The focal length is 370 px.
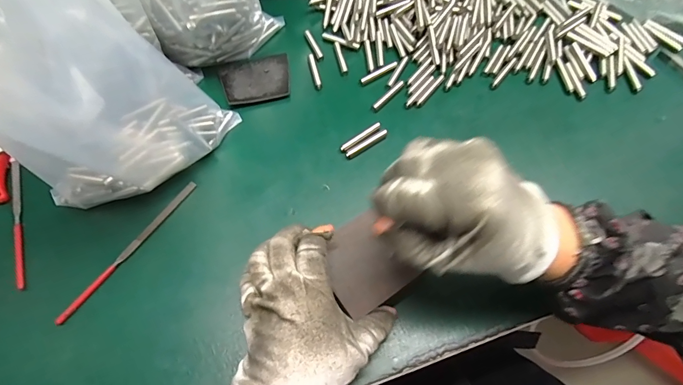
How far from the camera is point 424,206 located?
19.6cm

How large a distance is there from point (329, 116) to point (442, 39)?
15.7 centimetres

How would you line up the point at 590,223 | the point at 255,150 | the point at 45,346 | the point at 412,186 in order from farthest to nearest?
the point at 255,150, the point at 45,346, the point at 590,223, the point at 412,186

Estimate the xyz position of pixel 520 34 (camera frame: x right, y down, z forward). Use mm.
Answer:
(206, -182, 436)

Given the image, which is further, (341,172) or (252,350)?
(341,172)

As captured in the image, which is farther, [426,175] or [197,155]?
[197,155]

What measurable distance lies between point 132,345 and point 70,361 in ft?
0.16

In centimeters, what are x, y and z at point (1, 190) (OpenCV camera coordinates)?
(-32.6, -0.2, 34.3)

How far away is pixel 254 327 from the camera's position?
25.8 cm

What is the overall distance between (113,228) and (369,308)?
0.25 metres

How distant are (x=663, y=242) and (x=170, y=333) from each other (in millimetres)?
346

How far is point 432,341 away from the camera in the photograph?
0.925 feet

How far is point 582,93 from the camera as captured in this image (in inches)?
15.70

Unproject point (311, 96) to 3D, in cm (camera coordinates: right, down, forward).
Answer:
(-3.4, -10.5, 40.6)

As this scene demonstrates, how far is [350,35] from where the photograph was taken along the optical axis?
443 mm

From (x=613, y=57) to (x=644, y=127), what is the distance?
0.09 meters

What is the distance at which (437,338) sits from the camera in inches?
11.17

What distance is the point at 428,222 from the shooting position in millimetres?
198

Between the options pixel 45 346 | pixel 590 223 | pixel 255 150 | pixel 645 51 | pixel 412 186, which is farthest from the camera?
pixel 645 51

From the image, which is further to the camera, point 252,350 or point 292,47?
point 292,47

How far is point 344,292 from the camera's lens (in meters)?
0.28

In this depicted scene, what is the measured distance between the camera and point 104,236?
0.34 m

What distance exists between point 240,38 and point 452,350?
0.37m
